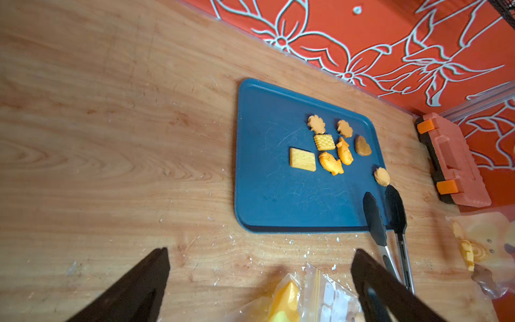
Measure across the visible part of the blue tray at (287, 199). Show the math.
Actual size ≈ 27.5 cm
Edges: (311, 232), (313, 98)
Size in pixels = √((313 - 311)² + (232 - 98)²) = 134 px
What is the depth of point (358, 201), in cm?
38.0
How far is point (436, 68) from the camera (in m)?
0.52
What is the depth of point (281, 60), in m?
0.44
